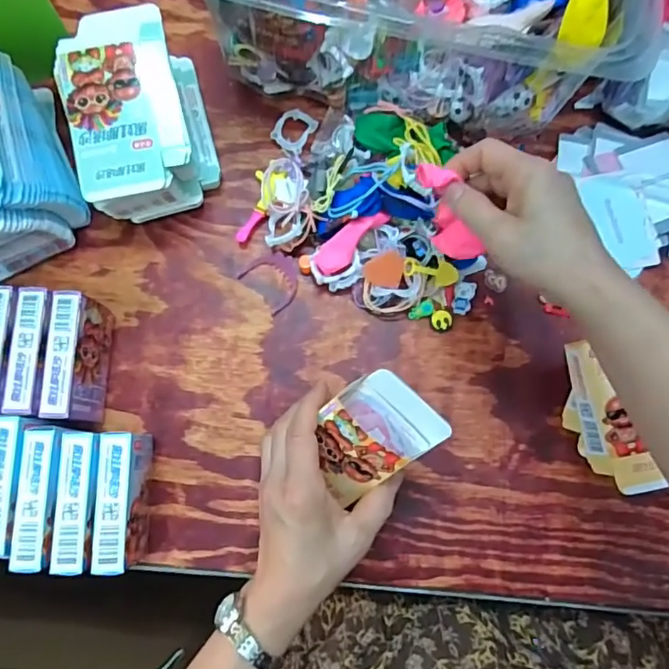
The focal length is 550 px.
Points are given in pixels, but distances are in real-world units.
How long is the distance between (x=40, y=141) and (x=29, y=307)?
0.144 m

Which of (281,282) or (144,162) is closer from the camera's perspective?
(144,162)

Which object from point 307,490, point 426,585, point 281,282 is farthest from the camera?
point 281,282

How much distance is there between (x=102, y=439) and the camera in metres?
0.380

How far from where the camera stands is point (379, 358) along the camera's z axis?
1.530 feet

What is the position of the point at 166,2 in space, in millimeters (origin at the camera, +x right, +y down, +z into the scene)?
(-163, -323, 536)

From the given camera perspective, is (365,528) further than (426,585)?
No

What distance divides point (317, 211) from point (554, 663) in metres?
0.393

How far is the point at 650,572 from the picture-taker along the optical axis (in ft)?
1.420

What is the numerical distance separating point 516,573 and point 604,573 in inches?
2.70

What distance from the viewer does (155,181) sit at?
1.413ft

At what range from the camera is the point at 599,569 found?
43.1 centimetres

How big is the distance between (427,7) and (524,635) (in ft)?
1.769

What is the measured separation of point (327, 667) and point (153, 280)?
0.343 m

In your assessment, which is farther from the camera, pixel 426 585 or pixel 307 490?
pixel 426 585

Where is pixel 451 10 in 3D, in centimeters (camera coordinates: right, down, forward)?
(10.3, -28.5, 48.4)

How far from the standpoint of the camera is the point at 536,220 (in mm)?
332

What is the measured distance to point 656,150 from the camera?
0.515m

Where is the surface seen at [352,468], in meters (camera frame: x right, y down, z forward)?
(0.012, 0.092, 0.377)

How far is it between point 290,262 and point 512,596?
32.1 cm

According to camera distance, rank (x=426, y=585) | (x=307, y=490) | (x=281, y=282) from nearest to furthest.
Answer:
1. (x=307, y=490)
2. (x=426, y=585)
3. (x=281, y=282)

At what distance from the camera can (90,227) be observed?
486mm

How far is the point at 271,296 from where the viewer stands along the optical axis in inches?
18.76
